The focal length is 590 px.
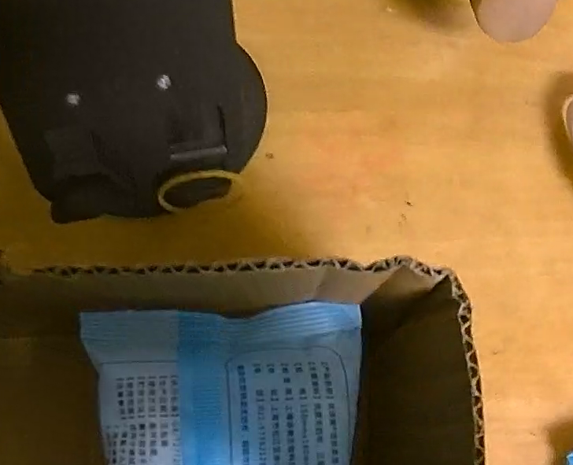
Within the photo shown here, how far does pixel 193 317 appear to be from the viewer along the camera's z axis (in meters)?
0.13

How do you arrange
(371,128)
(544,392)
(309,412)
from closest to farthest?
(309,412), (544,392), (371,128)

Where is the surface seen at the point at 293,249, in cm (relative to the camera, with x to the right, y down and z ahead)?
(0.3, 0.6, 21.1)

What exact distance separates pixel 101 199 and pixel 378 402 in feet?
0.35

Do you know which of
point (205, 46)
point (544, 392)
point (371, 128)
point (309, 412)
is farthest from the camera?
point (371, 128)

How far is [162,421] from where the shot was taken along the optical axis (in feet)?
0.40

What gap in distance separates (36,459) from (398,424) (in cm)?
12.3

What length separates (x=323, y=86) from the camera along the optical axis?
9.20 inches

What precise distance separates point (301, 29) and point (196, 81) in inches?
4.07

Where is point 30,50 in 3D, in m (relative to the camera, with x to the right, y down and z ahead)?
(-0.063, -0.050, 0.136)

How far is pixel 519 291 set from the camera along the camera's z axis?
0.21 meters

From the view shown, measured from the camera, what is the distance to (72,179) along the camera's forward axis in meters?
0.17

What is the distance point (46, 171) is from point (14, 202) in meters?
0.06

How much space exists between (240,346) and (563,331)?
0.14 meters

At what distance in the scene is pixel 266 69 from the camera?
0.23 metres

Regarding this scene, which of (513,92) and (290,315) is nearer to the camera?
(290,315)

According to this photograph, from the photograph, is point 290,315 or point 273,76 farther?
point 273,76

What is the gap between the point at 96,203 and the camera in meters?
0.17

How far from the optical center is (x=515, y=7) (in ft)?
0.65

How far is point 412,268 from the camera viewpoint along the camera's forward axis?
0.430ft

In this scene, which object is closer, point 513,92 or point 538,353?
point 538,353

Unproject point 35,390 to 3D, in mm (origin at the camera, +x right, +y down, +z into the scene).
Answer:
(-87, 53, 184)
